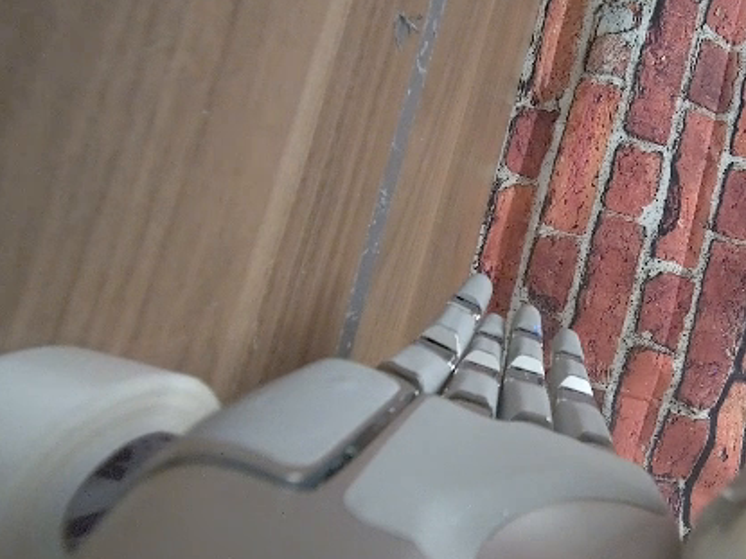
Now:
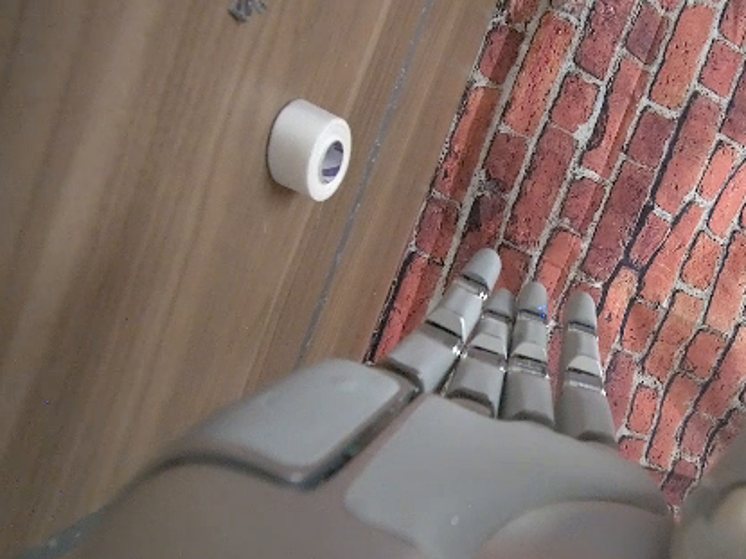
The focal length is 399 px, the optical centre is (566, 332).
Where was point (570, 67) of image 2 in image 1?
[621, 138]
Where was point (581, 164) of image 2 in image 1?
[654, 256]
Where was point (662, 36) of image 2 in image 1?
[734, 76]
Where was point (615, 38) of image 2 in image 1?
[674, 91]
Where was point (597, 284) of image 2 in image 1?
[703, 414]
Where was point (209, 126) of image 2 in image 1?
out of view
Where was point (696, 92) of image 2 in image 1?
out of view
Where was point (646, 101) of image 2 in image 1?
[728, 158]
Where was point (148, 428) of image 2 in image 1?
out of view
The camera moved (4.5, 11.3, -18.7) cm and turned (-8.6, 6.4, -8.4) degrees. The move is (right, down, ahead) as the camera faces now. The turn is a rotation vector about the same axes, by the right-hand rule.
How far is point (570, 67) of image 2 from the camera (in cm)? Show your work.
Match in image 1: (621, 138)
Lens distortion: small, but non-square pixels can throw off triangulation
Estimated depth ≈ 65.1 cm
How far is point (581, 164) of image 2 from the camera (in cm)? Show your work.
Match in image 1: (654, 256)
Lens distortion: small, but non-square pixels can throw off triangulation
Estimated depth ≈ 65.9 cm
